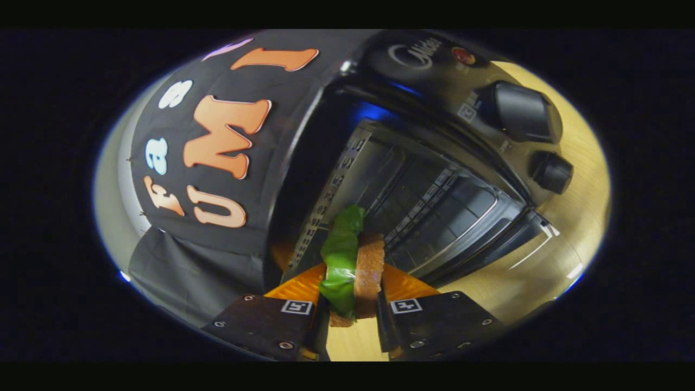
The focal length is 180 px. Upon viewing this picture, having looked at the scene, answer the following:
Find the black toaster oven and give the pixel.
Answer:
(434, 179)

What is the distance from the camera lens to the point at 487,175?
0.264 ft

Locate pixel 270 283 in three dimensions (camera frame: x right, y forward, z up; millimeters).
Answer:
(-81, 147, -92)

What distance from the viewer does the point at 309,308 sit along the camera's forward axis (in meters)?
0.067

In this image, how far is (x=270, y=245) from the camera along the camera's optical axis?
10.4cm

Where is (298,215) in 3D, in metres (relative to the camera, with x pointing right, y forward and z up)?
(-0.029, 0.093, -0.008)

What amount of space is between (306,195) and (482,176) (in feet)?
0.324

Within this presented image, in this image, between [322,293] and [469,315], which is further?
[322,293]

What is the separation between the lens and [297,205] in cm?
8.8

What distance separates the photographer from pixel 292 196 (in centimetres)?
8.3

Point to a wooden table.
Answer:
[575, 217]

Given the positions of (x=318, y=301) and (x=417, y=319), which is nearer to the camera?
(x=417, y=319)

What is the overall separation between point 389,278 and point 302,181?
3.34 inches

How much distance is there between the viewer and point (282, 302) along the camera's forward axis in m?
0.069

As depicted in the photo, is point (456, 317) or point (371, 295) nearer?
point (456, 317)

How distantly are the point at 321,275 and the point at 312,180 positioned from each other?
7.5 cm

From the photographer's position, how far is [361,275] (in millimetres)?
91

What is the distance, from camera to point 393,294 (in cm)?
8.4

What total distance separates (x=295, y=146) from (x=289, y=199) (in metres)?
0.031
